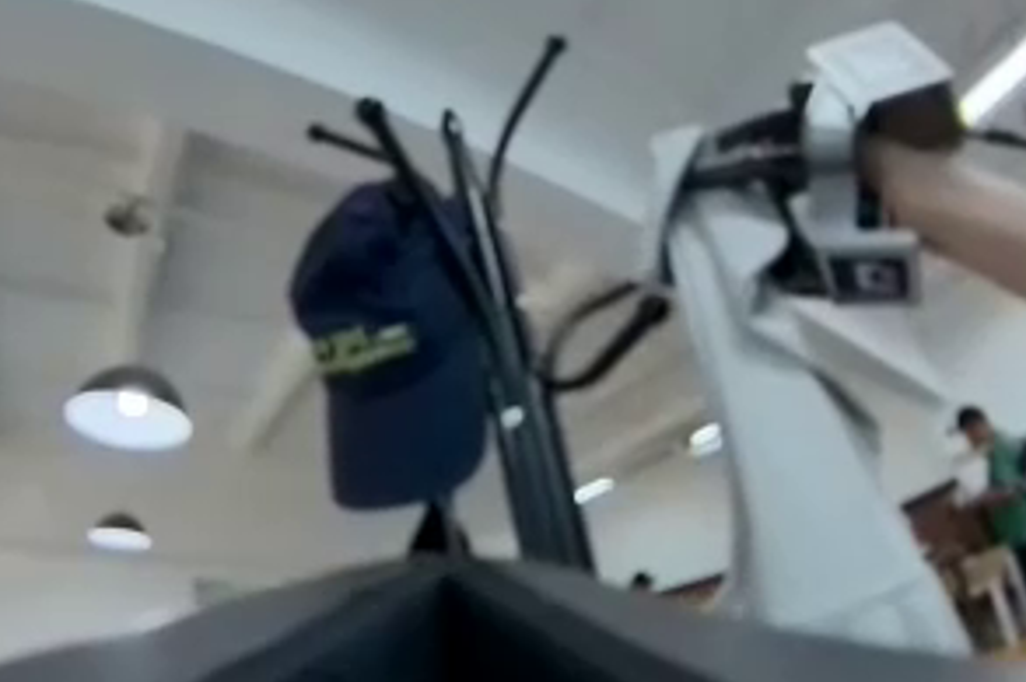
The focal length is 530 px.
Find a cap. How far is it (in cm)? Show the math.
Pixel: (383, 313)
Opposite edges: (359, 191), (426, 502)
Size in pixels = √((426 - 359)² + (502 - 191)²) = 318 px
Physical size ≈ 22.5 cm
Depth = focal length · physical size / size in pixels = 530 · 22.5 / 318 = 37.5 cm
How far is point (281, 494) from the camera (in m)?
5.584
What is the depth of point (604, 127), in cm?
186.3
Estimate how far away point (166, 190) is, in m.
2.617
